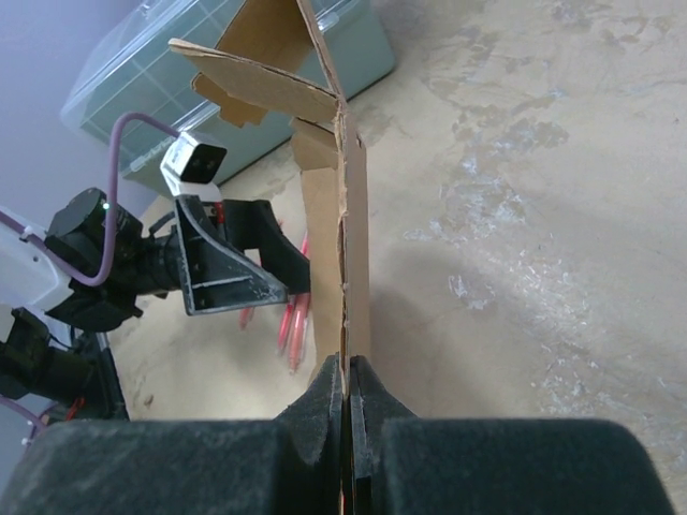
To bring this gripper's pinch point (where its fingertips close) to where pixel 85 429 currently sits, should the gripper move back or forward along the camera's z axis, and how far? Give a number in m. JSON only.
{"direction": "back", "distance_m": 0.111}

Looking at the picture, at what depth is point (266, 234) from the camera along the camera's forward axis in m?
0.458

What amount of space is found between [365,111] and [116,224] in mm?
339

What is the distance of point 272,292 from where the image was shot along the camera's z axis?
0.377 metres

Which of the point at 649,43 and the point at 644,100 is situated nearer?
the point at 644,100

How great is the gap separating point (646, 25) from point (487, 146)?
0.175 metres

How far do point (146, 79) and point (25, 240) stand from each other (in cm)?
25.7

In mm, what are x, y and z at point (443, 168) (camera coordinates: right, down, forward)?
(102, -90, 472)

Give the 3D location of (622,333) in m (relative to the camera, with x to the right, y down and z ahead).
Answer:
(0.184, 0.050, 0.301)

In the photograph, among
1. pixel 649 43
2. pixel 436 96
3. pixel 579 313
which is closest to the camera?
pixel 579 313

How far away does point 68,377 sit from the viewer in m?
0.602

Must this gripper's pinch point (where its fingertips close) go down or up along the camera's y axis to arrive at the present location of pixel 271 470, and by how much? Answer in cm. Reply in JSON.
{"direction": "up", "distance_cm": 1.8}

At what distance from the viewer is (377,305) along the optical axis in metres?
0.430

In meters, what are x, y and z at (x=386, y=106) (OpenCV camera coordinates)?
(0.055, -0.189, 0.584)

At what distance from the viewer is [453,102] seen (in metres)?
0.516

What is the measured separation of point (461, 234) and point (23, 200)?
0.720 metres

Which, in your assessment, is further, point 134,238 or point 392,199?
point 392,199

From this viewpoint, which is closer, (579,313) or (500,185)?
(579,313)

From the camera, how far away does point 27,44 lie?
2.251 ft

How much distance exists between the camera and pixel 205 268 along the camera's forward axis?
1.287 ft

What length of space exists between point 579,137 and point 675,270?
0.490 ft

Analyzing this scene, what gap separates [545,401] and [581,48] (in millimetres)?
346

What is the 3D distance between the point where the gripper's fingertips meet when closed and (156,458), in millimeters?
116

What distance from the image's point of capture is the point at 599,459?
32mm

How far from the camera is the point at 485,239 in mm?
400

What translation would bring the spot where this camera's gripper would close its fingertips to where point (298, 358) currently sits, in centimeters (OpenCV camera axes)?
(-4.4, 6.1, 30.6)

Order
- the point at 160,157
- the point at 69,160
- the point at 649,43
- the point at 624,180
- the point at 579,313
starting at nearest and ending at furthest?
the point at 579,313 < the point at 624,180 < the point at 649,43 < the point at 160,157 < the point at 69,160
